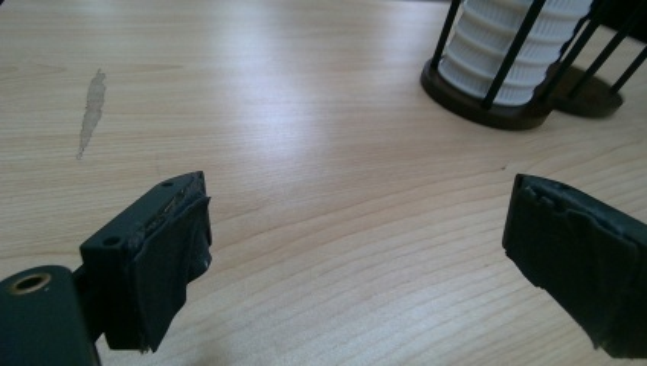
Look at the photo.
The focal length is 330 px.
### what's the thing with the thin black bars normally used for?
it's for holding things upright and keeping them in place.

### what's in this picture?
a light wood-grain tabletop with a greyish mark on the left, a white ribbed object in a dark barred holder at the top right, and dark gripper jaws in the foreground.

### What's the range from the camera to the pale scuff @ (92, 110) (mm)? Answer in JSON.
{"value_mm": 191}

### Would you say the point at (78, 235) or the point at (208, 348) is farther from the camera? Answer in JSON.
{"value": "point at (78, 235)"}

### Between the point at (160, 162) and the point at (429, 31), which is at greater depth? Answer in JSON.
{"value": "point at (429, 31)"}

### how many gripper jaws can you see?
there are two, one on each side.

